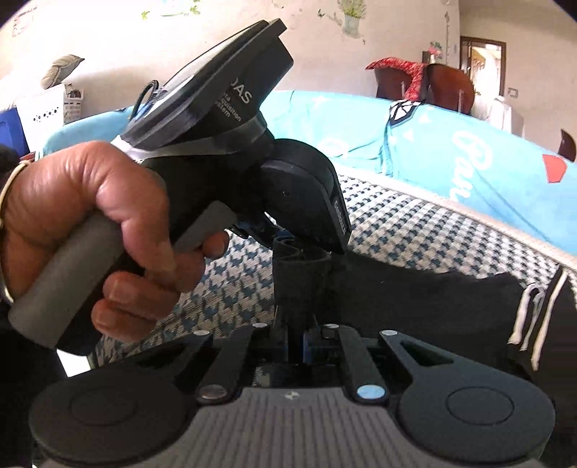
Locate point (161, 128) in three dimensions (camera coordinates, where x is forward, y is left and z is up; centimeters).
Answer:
(8.2, 4.7, 4.4)

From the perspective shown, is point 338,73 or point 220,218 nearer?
point 220,218

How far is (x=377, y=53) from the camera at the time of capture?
1631 millimetres

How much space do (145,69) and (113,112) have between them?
62.7 cm

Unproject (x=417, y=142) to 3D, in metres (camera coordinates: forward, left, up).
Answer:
(0.450, -0.244, 0.208)

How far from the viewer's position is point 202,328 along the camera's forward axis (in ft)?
0.702

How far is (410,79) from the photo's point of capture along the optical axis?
1296 mm

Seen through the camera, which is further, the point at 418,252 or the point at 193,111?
the point at 418,252

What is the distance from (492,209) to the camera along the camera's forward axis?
0.382 metres

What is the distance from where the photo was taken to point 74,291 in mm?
79

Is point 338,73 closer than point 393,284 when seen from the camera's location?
No

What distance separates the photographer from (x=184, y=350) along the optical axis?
3.00 inches

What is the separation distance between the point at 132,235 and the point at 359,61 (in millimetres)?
2133

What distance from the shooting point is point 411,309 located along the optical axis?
0.228 m

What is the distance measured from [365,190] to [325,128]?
21.2 centimetres

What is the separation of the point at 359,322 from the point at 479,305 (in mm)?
125

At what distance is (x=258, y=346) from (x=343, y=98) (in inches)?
23.91

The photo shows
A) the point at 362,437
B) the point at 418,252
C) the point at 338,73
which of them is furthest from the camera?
the point at 338,73

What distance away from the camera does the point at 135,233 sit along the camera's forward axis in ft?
0.274

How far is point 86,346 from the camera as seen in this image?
0.086 metres

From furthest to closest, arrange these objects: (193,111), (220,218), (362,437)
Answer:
(220,218) → (193,111) → (362,437)

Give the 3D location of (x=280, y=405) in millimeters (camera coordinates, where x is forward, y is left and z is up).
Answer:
(53, 2, -35)

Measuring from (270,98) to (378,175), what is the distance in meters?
0.387
